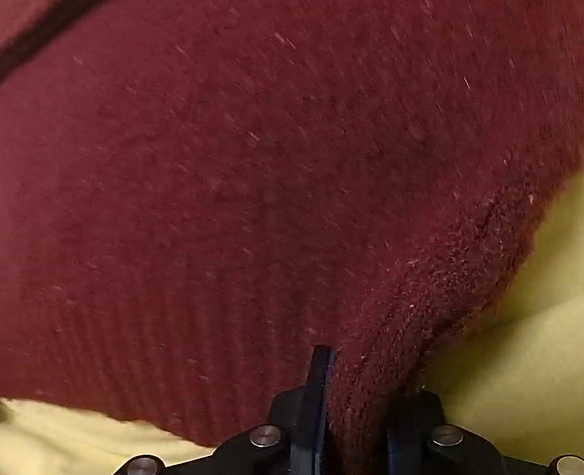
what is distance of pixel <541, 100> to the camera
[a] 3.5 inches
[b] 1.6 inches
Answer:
a
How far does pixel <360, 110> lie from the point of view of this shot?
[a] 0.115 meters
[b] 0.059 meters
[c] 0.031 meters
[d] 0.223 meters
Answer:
a
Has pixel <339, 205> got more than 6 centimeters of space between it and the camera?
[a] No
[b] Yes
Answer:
b
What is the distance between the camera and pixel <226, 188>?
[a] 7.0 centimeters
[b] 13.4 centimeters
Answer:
b
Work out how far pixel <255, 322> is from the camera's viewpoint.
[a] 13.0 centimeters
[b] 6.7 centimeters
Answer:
a
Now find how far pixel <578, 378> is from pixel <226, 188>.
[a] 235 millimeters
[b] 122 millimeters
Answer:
b
